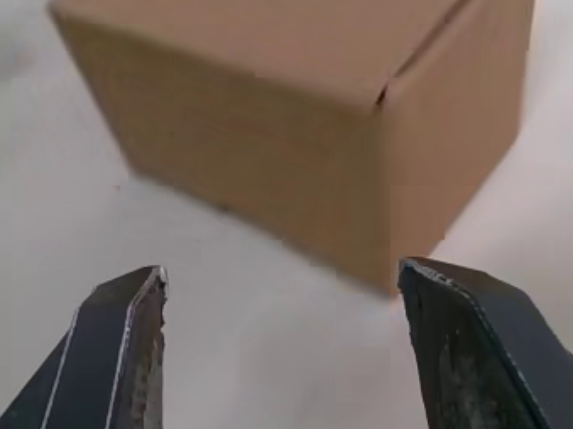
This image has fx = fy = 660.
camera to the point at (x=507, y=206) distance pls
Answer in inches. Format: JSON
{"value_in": 8.0}

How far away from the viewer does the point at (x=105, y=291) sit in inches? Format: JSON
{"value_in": 3.2}

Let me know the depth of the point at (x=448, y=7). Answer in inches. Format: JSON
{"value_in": 6.1}

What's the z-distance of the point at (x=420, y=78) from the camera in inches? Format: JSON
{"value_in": 5.8}

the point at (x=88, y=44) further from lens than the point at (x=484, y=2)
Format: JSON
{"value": true}

